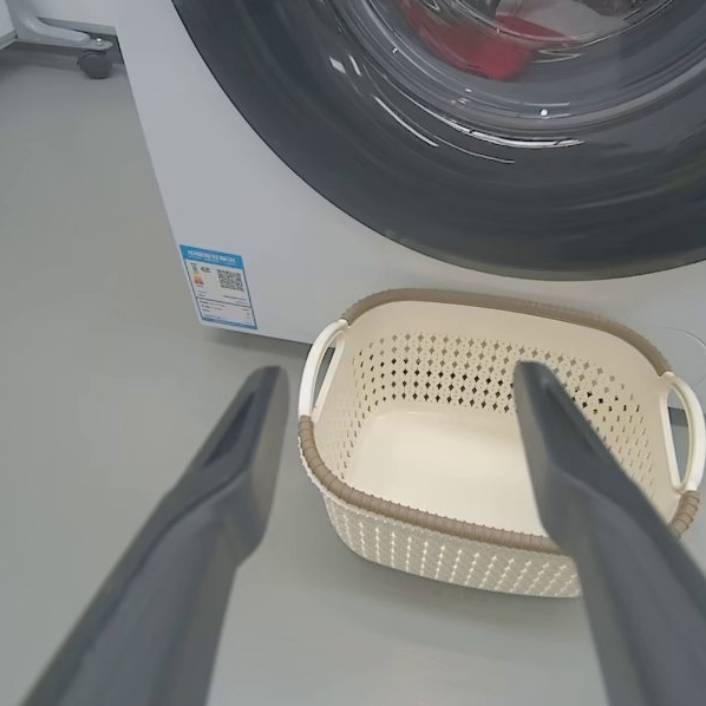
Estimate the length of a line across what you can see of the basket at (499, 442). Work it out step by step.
Actual span ≈ 24.0 cm
Edges: (476, 586), (522, 302)
Span in pixels = sqrt((522 - 476)^2 + (586 - 302)^2) = 288 px
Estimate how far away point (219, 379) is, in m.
0.631
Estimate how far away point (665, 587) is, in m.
0.065
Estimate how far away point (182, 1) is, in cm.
38.0
